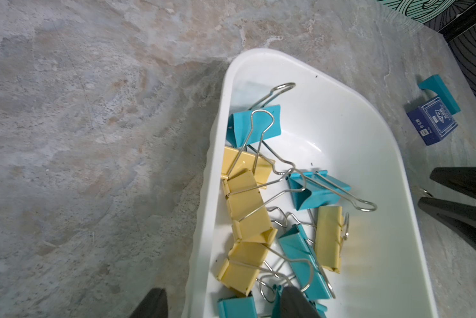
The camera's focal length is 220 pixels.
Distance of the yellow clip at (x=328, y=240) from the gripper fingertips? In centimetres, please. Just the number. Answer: 13.2
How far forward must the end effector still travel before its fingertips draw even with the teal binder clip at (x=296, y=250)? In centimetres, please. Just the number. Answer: 6.9
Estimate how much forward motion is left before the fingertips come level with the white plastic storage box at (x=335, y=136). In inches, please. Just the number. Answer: 5.7
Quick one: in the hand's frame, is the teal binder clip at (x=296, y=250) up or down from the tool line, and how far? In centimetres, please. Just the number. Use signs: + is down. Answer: 4.2
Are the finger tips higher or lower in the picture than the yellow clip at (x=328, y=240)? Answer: lower
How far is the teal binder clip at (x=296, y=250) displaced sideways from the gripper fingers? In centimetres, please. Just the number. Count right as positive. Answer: 6.0
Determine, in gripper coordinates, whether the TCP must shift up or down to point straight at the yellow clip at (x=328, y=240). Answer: down
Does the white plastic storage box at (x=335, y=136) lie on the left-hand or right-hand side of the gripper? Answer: right
